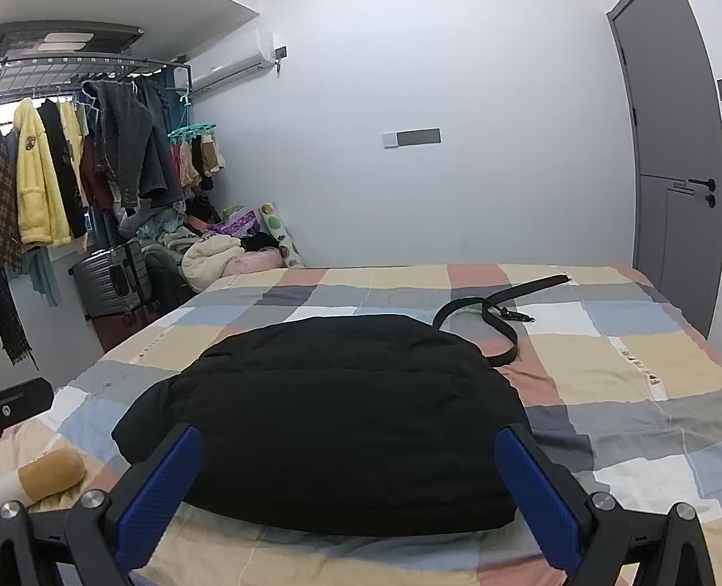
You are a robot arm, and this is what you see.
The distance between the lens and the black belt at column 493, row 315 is 0.76 m.
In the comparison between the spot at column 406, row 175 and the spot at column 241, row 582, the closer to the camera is the spot at column 241, row 582.
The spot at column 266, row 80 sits 2.00 m from the camera.
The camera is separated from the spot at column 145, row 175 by 1.53 m.
